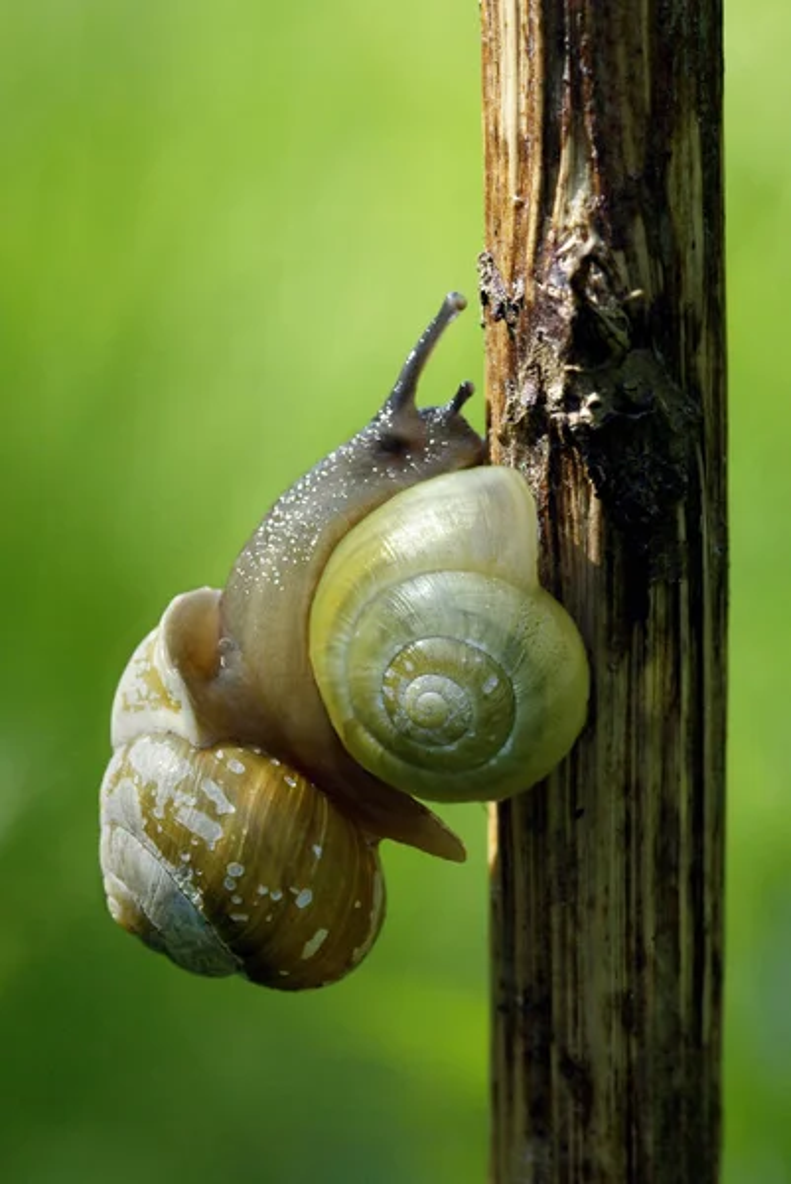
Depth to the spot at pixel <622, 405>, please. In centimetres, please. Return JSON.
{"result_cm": 11.4}
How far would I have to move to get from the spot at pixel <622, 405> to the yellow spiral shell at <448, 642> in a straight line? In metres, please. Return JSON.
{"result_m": 0.018}
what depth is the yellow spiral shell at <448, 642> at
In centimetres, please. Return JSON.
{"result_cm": 12.4}
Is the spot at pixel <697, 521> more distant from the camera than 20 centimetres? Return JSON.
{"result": false}
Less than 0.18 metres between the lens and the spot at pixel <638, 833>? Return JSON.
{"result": true}
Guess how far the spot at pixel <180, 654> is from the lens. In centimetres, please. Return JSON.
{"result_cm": 13.7}
